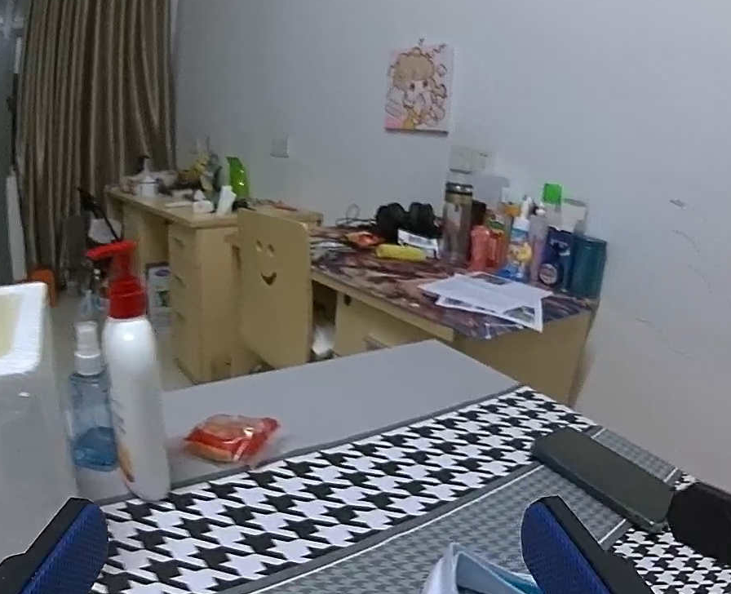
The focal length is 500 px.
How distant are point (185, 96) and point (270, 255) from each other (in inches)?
103.87

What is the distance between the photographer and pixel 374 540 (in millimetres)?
340

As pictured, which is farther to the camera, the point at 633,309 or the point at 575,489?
the point at 633,309

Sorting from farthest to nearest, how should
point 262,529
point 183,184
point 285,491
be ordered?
point 183,184 > point 285,491 > point 262,529

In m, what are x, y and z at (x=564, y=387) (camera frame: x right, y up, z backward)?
(0.523, -0.222, -1.228)

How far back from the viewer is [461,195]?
4.239 feet

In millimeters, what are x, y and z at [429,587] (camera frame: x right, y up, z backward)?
(43, -175, -269)

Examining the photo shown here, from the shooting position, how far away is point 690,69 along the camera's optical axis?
0.914 metres

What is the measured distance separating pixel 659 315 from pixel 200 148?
113.97 inches

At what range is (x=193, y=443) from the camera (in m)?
0.411

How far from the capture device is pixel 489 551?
0.337 m

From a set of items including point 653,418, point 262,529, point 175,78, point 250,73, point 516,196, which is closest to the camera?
point 262,529

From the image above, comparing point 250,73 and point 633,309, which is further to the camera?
point 250,73

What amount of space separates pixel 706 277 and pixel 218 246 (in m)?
1.593

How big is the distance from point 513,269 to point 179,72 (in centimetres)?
316.7

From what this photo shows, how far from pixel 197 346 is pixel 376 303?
1.221 metres

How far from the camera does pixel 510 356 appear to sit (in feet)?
3.130

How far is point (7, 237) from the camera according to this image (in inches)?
118.29

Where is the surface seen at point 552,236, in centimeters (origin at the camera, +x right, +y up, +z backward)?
(47.8, 16.2, -121.9)

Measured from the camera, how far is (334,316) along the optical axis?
125.7cm

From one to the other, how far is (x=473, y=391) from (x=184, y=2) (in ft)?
12.443

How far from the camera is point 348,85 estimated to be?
1.876 m

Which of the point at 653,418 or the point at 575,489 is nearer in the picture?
the point at 575,489
